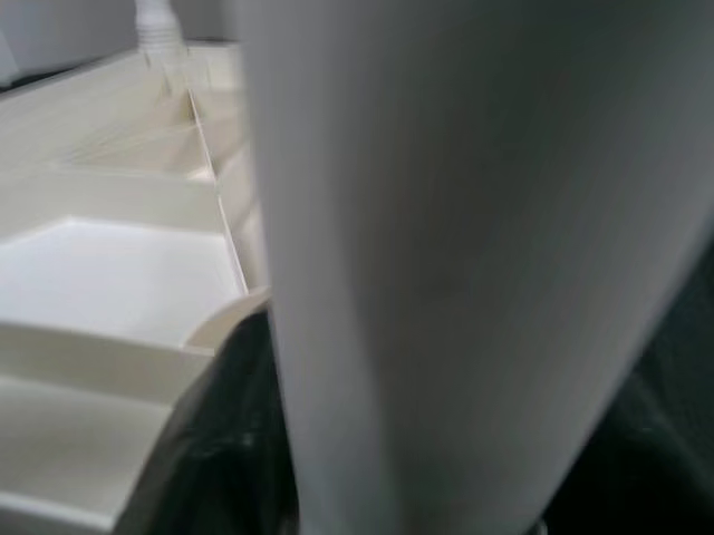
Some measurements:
Q1. Looking at this photo, what's the depth of pixel (249, 323)?
A1. 6.6 centimetres.

Q2. Tell me how far it is between pixel (405, 94) and pixel (642, 139).
A2. 2.5 centimetres.

Q3. How far apart, point to point, are pixel (570, 222) and pixel (578, 54)?
A3. 1.7 centimetres.

